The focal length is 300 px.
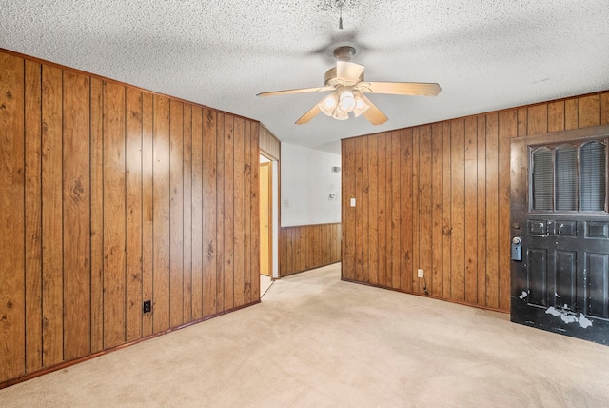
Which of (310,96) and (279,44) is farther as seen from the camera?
(310,96)

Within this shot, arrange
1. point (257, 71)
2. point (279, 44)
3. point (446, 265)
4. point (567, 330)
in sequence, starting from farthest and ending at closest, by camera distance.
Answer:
point (446, 265)
point (567, 330)
point (257, 71)
point (279, 44)

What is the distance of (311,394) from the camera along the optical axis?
6.63 ft

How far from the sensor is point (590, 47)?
212 cm

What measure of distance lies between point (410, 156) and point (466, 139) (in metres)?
0.74

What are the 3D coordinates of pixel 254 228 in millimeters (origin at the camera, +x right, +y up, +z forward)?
(-647, -314, 3945)

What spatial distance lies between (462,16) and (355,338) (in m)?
2.61

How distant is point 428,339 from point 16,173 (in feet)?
11.8

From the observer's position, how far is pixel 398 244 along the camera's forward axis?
175 inches

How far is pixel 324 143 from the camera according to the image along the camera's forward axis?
17.7 ft

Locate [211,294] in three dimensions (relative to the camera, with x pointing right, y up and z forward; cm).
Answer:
(-104, -100, 340)

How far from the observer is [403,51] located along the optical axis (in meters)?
2.14

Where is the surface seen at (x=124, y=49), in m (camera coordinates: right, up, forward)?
(-1.25, 1.07, 2.11)

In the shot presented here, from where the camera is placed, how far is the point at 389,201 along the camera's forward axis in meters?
4.53

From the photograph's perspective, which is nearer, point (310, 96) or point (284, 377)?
point (284, 377)

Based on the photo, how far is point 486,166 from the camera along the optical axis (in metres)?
3.68

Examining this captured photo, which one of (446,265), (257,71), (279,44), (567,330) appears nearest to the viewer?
(279,44)

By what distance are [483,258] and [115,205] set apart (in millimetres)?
4019

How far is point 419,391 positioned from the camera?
2.05m

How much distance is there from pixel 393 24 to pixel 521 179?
2.39 m

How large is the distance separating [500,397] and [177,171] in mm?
3225

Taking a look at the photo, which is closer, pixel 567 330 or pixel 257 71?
pixel 257 71

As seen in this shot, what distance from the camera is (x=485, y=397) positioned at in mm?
1986
